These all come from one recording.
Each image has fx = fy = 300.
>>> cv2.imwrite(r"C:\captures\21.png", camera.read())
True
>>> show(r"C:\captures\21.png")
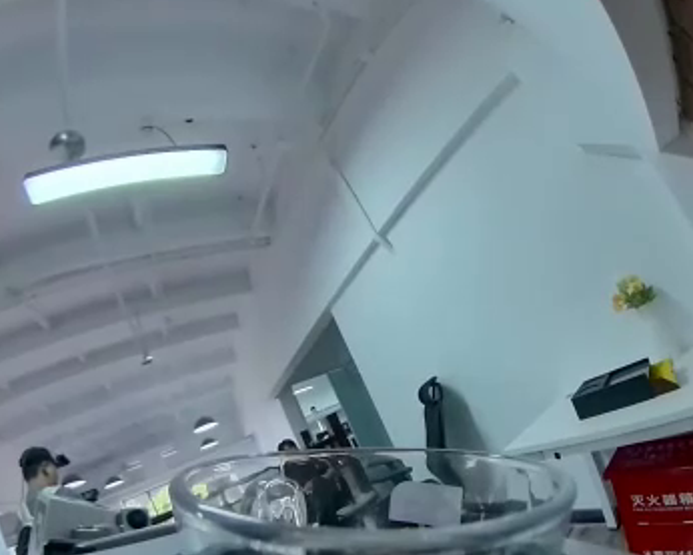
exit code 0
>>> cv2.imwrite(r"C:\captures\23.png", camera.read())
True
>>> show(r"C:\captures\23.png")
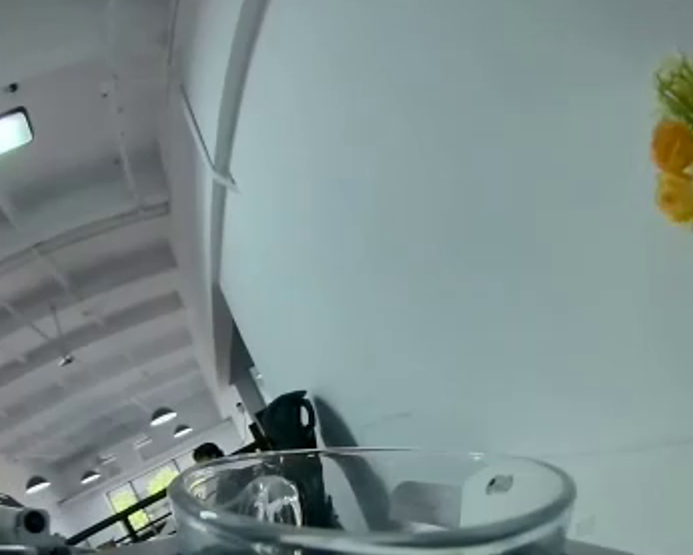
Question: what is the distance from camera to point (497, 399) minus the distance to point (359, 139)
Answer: -0.16m

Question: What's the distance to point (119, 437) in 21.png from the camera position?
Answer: 4.50m

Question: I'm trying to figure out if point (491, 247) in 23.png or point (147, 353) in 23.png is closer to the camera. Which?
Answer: point (491, 247) in 23.png

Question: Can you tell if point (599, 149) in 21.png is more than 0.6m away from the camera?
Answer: yes

